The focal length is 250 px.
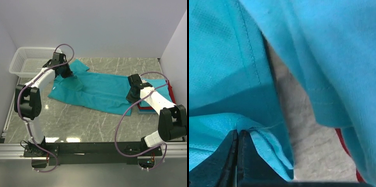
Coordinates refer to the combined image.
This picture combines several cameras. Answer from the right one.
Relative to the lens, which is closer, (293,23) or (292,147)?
(293,23)

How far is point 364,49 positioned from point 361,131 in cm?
2.7

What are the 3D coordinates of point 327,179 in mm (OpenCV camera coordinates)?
(41, 79, 233)

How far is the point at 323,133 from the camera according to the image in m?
0.21

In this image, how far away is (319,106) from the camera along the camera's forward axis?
0.327ft

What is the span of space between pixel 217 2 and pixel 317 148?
14.1 cm

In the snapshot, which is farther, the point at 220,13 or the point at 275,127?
the point at 275,127

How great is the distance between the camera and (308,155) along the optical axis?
0.726 feet

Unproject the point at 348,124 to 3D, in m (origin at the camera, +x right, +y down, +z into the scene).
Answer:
(0.024, 0.012, 0.097)

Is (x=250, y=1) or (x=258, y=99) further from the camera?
(x=258, y=99)

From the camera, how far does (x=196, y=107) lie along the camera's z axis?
0.20m

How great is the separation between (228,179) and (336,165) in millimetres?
166

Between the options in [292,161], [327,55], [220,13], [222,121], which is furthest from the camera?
[292,161]

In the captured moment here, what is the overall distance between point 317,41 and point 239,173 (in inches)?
1.97

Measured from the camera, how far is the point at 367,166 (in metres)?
0.10

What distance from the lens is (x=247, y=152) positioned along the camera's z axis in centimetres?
10.3

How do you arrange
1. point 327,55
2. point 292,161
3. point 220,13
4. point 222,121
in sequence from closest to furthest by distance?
point 327,55
point 220,13
point 222,121
point 292,161

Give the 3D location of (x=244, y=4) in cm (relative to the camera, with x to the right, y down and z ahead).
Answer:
(-1.5, -3.4, 9.7)

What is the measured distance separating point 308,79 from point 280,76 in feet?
0.32

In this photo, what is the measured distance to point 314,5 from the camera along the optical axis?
77 mm

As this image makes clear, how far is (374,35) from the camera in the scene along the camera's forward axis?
0.273 feet

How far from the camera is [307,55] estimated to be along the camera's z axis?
89mm
